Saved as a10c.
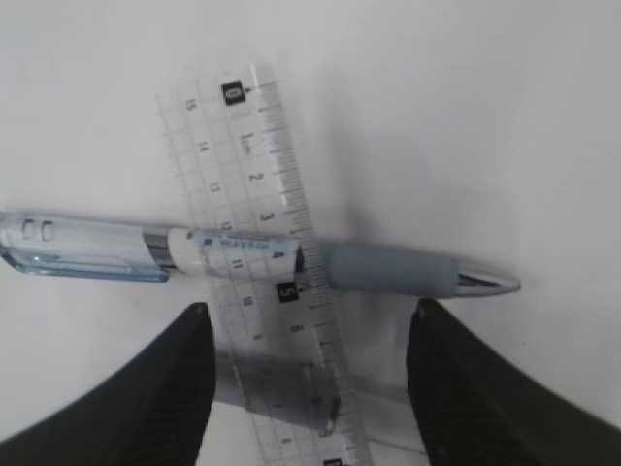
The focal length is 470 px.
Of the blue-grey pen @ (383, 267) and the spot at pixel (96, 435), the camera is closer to the spot at pixel (96, 435).
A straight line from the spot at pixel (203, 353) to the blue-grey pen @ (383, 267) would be 1.9 inches long.
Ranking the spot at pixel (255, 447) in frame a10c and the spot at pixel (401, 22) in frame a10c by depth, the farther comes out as the spot at pixel (255, 447) in frame a10c.
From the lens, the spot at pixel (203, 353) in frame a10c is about 4.2 inches away.
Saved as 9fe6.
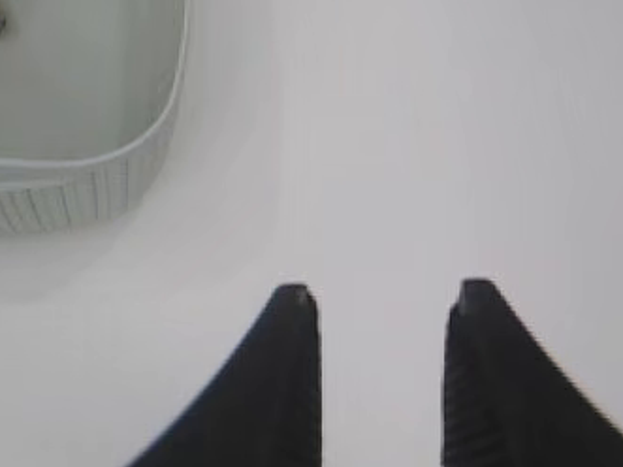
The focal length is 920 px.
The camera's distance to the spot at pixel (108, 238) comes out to 16.1 inches.
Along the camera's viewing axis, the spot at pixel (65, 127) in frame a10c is 5.0 inches out.
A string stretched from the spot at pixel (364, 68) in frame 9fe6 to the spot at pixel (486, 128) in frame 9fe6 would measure 2.7 inches.
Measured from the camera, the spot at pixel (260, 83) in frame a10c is 4.7 inches away.
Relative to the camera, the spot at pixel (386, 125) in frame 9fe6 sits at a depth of 17.6 inches.
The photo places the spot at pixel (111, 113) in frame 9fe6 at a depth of 16.9 inches.
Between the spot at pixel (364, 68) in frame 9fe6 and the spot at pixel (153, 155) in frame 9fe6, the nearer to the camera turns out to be the spot at pixel (153, 155) in frame 9fe6.
